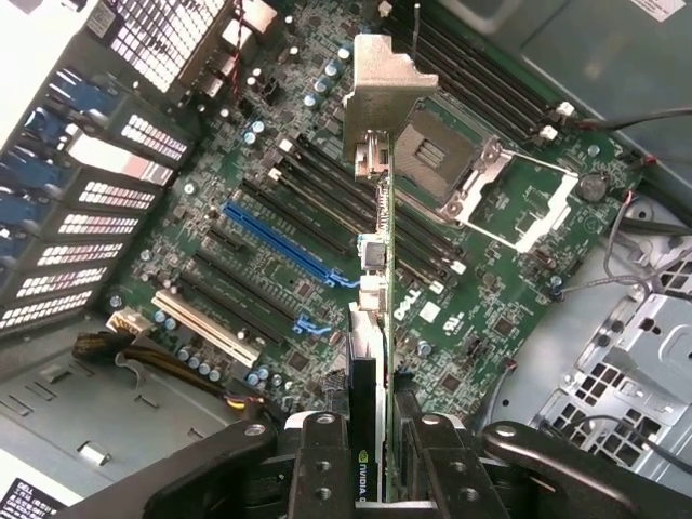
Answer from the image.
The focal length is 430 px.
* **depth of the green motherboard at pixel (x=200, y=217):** 312mm
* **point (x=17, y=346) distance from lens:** 234mm
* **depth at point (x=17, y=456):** 176mm
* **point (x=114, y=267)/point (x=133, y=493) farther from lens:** point (x=114, y=267)
